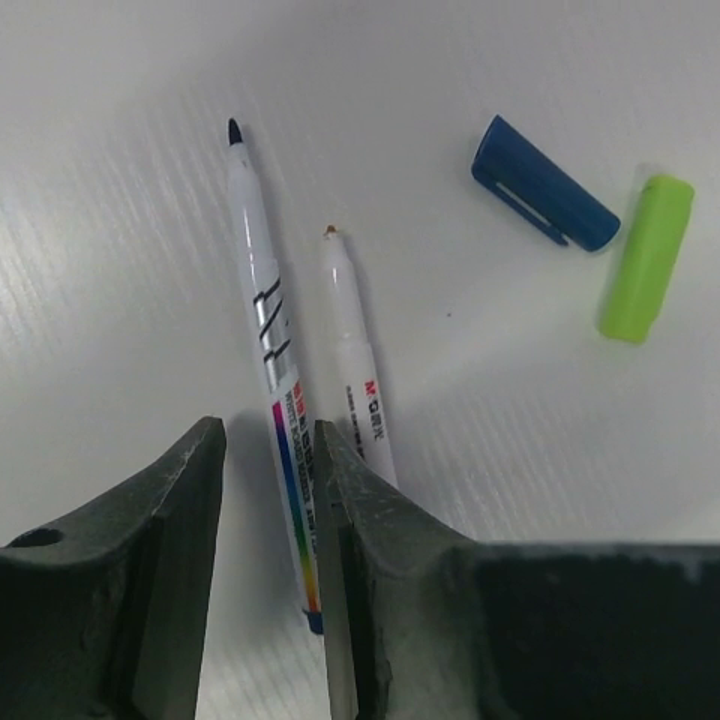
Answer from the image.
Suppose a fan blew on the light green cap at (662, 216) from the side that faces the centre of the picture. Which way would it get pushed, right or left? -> Right
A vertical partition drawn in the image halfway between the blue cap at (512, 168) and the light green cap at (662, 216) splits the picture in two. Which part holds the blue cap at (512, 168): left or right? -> Left
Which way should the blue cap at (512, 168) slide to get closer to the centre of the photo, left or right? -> Left
